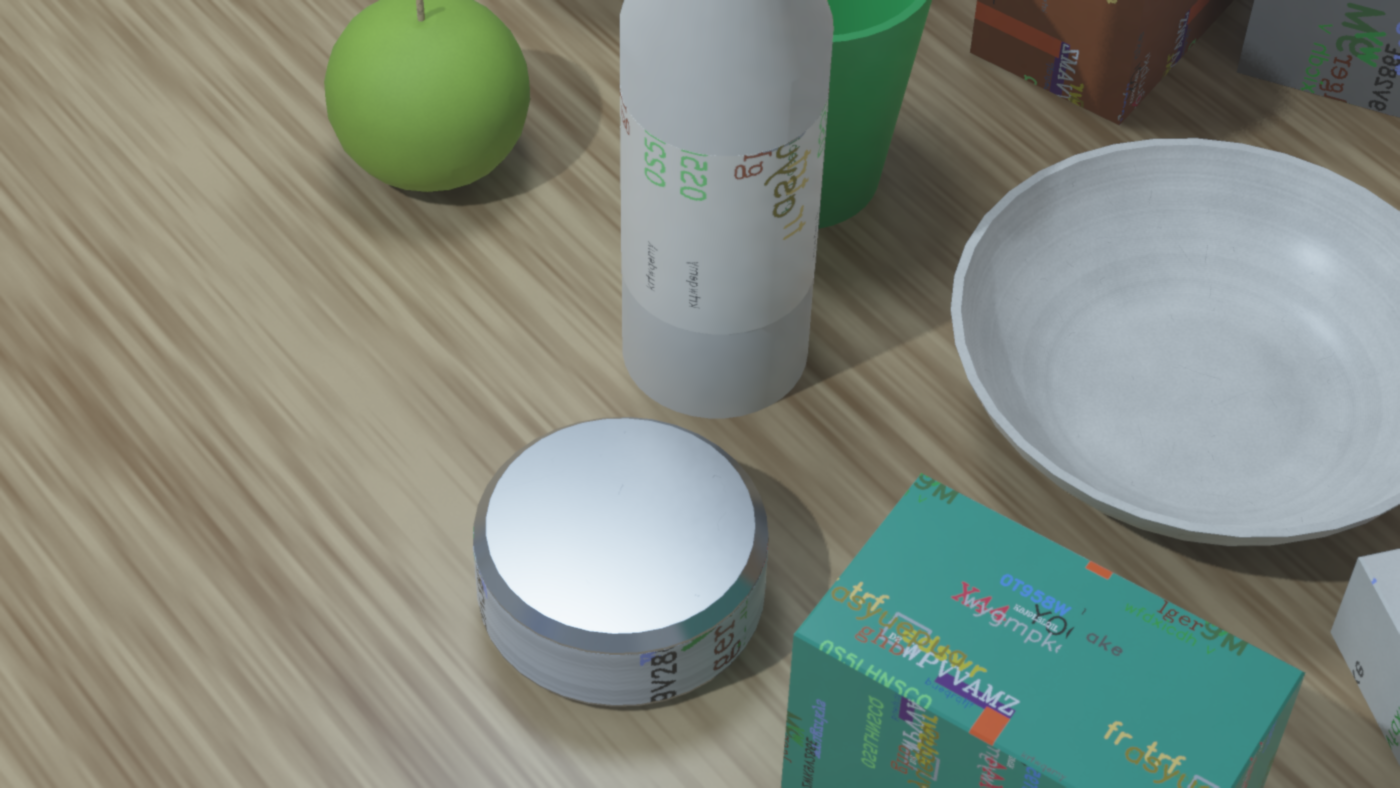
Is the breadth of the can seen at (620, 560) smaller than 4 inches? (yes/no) Yes
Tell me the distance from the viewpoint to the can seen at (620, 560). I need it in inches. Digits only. 27.5
